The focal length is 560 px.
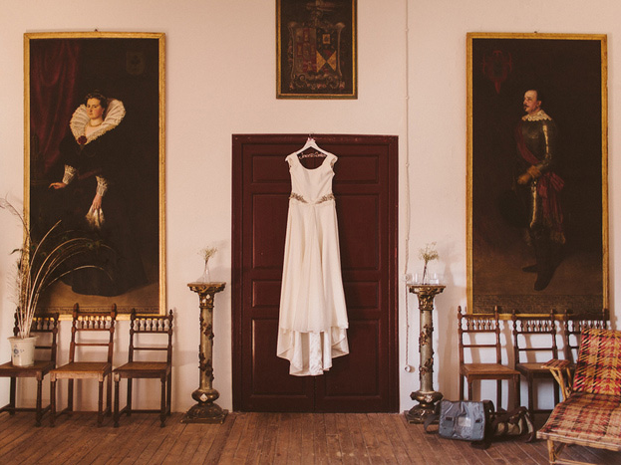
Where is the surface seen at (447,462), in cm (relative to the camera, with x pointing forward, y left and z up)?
(392, -95, -160)

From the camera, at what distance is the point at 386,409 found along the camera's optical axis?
512cm

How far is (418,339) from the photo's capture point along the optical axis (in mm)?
5184

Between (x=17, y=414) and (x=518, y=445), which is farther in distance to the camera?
(x=17, y=414)

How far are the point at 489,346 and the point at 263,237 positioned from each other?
7.44 ft

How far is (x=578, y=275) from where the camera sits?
518 centimetres

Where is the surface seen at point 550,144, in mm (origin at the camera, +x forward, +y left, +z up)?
(5205, -2219, 810)

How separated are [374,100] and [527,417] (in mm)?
3017

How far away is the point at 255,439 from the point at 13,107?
3.72 metres

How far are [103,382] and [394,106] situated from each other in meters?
3.56

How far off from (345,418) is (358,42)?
11.2 feet

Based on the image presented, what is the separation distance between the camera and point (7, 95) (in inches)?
205

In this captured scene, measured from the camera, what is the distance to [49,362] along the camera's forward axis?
16.1 ft

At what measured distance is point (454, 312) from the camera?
5201 millimetres

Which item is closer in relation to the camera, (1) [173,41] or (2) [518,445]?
(2) [518,445]

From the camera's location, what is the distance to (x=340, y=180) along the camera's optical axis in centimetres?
518

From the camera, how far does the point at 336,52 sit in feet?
17.0

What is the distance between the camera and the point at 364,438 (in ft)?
14.5

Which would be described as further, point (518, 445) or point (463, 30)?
point (463, 30)

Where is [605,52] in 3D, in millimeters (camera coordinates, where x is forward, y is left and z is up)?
(5211, -2728, 1668)

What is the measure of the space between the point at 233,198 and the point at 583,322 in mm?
3403
